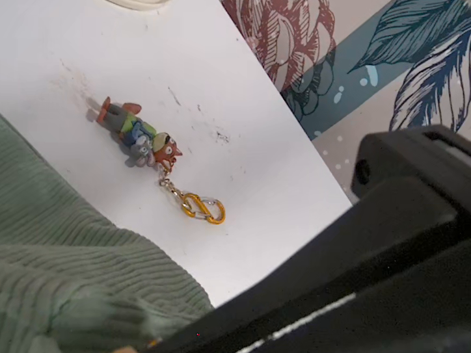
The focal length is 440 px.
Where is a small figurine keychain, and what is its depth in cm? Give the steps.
Pixel: (150, 147)
Opposite edges: (104, 101), (222, 222)
Size in the image = sqrt((222 - 104)^2 + (222 - 101)^2) = 169 px
Actual size: about 14.9 cm
Depth = focal length * actual size / size in the image = 440 * 14.9 / 169 = 38.8 cm
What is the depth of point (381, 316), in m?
0.085
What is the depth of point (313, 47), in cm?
64.9
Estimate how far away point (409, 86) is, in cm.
60.7
